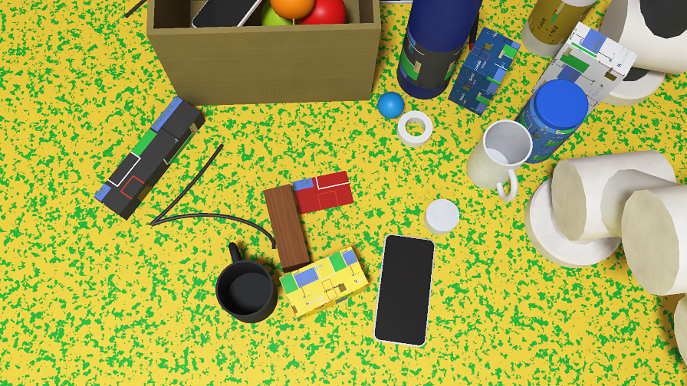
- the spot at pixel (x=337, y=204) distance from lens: 0.984m
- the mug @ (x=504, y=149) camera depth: 0.995m
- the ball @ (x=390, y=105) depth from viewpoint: 0.991m
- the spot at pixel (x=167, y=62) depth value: 0.885m
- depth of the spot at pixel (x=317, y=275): 0.887m
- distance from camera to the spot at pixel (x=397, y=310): 0.934m
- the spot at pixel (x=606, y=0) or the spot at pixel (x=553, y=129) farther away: the spot at pixel (x=606, y=0)
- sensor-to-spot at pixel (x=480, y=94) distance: 0.974m
